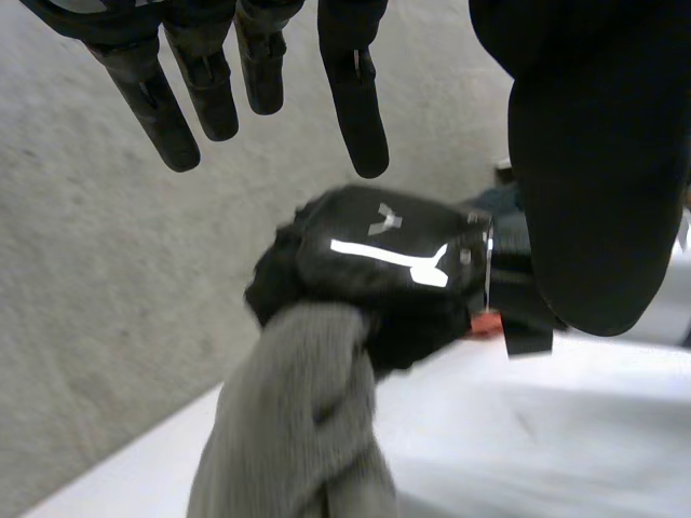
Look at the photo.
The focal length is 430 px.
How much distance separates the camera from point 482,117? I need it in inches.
64.5 in.
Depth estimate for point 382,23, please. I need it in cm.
118.6 cm.
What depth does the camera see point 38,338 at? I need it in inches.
21.3 in.
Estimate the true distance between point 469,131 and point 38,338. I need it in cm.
143.4 cm.
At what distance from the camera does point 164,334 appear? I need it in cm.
66.7 cm.
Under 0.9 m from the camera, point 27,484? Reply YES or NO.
YES.
